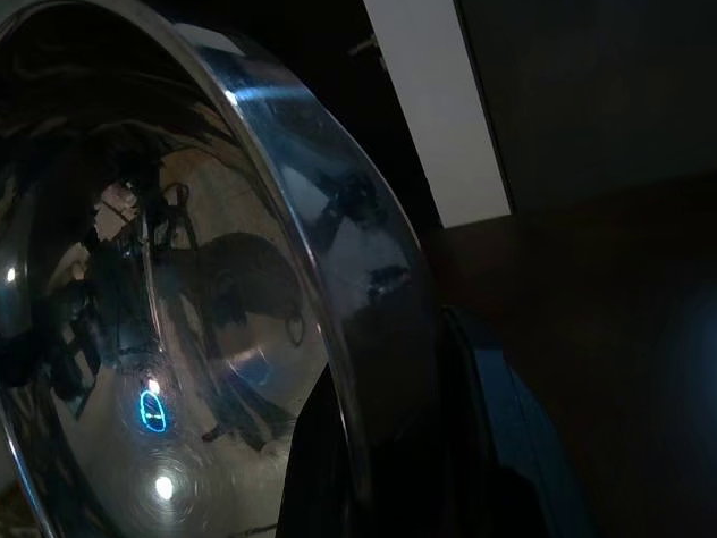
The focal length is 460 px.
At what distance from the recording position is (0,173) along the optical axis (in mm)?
142

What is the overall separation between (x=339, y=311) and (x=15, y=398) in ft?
0.550

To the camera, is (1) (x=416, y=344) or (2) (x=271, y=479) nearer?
(1) (x=416, y=344)

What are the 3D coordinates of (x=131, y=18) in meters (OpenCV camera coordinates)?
(-0.036, -0.040, 0.073)

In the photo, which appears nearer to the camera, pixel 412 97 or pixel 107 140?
pixel 107 140

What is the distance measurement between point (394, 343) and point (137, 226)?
120 mm

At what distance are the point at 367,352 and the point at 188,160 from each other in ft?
0.313

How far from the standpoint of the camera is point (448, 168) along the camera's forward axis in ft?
3.132

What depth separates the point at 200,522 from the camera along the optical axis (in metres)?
0.164

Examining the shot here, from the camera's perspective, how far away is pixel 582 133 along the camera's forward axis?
33.98 inches

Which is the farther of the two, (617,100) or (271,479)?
(617,100)

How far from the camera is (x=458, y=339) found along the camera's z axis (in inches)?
3.11

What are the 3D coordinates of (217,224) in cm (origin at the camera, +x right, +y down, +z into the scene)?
(-4.2, -1.3, 13.8)

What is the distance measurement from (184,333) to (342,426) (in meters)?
0.109

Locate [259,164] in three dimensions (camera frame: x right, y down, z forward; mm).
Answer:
(-14, -15, 63)

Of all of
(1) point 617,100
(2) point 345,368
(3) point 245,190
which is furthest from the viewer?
(1) point 617,100

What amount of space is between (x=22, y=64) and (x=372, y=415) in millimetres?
116

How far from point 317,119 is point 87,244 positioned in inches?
4.93

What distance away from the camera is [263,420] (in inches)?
5.93

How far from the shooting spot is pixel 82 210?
0.156 meters

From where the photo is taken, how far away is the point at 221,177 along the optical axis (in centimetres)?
13.0

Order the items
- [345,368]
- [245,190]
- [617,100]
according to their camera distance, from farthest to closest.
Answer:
[617,100] > [245,190] > [345,368]

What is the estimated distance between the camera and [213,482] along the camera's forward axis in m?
0.163
